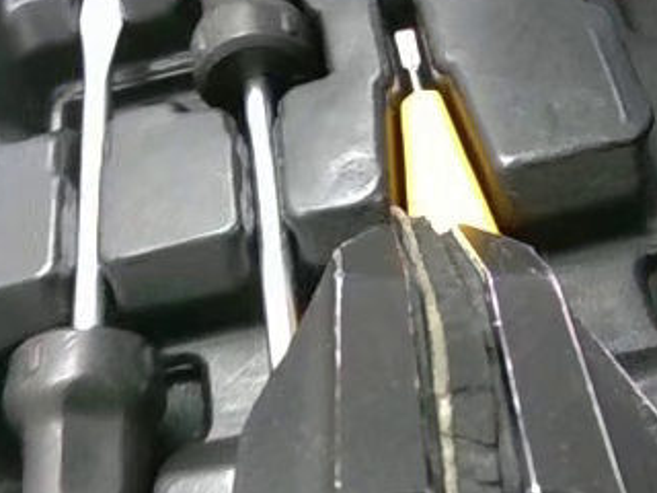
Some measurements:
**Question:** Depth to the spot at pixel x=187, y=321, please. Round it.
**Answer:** 11 centimeters.

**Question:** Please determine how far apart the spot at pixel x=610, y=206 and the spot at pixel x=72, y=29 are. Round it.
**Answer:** 10 centimeters.

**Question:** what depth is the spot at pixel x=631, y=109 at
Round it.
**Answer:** 10 centimeters.

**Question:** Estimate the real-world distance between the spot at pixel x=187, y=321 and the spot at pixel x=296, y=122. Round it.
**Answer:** 3 centimeters.

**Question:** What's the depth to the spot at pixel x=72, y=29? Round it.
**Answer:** 15 centimeters.

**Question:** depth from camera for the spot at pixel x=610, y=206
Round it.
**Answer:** 11 centimeters.

